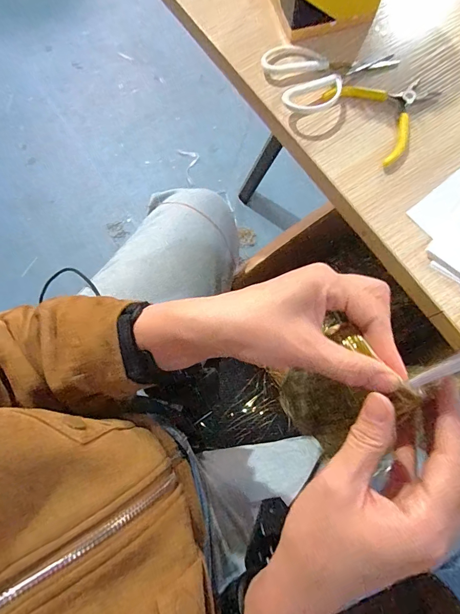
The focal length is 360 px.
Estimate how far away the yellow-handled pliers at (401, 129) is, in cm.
36.8
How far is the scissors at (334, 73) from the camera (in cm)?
37.8
